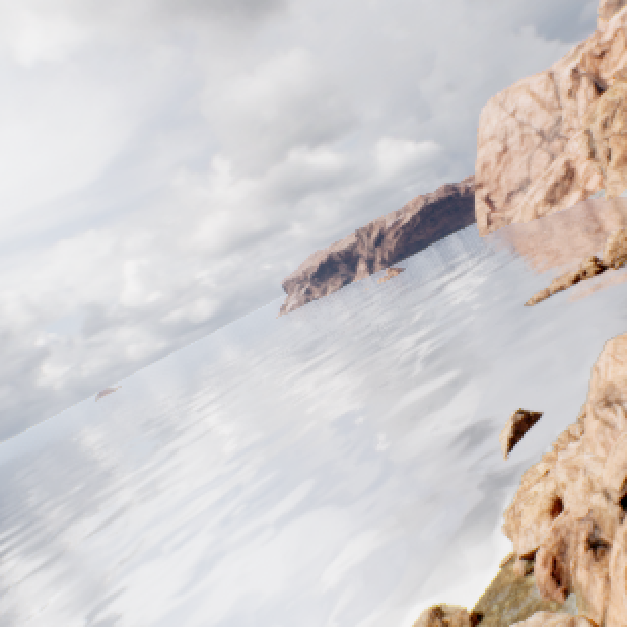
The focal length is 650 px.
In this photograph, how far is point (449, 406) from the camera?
136 ft

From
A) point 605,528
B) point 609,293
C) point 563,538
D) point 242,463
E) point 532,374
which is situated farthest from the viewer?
point 242,463

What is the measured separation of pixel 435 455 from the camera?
34825 mm

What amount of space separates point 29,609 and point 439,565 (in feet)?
118

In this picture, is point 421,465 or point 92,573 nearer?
point 421,465

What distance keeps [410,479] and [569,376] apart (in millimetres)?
10795

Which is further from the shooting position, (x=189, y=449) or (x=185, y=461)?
(x=189, y=449)

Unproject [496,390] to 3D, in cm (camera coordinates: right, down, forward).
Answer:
(1165, 488, 3958)

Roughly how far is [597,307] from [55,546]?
173 ft

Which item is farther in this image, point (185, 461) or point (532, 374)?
point (185, 461)

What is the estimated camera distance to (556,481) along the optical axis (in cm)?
1878

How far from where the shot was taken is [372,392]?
56.3m

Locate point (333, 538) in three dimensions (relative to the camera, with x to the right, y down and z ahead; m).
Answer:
(1.19, 10.99, 31.78)

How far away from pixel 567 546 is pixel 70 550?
52253 mm

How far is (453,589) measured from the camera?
22268 millimetres

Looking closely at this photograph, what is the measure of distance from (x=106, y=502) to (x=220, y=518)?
3148 centimetres

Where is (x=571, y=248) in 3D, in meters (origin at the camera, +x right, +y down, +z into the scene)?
(30.42, -7.56, 72.49)

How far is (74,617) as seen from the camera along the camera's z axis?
1637 inches

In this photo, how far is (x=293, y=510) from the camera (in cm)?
3880

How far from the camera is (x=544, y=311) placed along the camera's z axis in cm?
5159

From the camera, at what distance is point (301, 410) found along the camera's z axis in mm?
64764

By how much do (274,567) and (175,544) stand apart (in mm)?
14389

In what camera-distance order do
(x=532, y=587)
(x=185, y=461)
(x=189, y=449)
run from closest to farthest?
1. (x=532, y=587)
2. (x=185, y=461)
3. (x=189, y=449)
